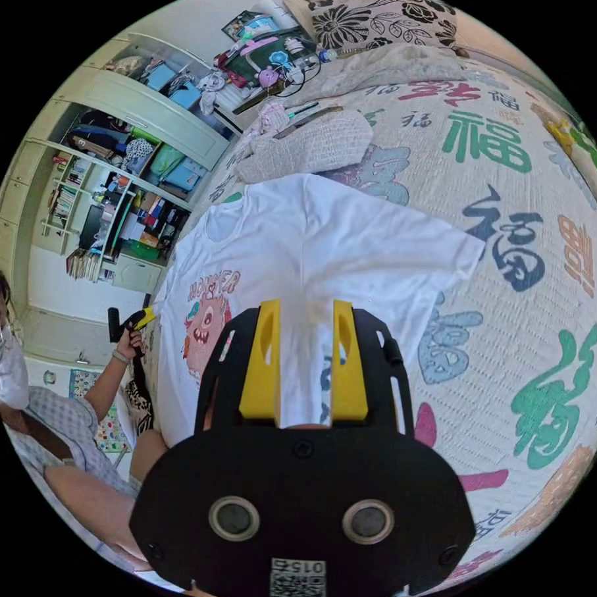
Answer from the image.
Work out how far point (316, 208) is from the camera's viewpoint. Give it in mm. approximately 225 millimeters
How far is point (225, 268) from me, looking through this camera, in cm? approximately 32.3 centimeters
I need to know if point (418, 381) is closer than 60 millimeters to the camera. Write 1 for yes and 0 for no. 0
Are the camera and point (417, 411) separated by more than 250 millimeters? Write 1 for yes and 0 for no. 0
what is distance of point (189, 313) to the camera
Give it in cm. approximately 36.9 centimeters
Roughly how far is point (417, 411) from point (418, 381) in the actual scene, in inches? approximately 1.1 inches
